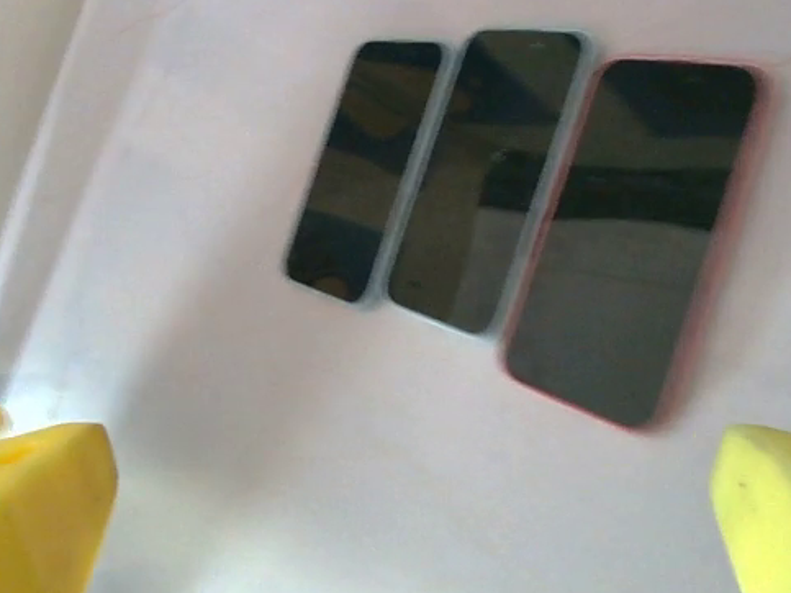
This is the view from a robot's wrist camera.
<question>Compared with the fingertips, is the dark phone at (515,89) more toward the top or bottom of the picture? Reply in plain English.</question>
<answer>The dark phone at (515,89) is nearer the top of the picture than the fingertips.</answer>
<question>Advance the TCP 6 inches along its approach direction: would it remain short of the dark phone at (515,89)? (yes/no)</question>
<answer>Yes</answer>
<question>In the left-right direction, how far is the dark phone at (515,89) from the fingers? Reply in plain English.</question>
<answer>Measured left/right from the fingertips, the dark phone at (515,89) sits 0.049 meters to the right.</answer>
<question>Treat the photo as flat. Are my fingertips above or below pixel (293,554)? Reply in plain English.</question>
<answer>The fingertips appear above pixel (293,554) in the photo.</answer>
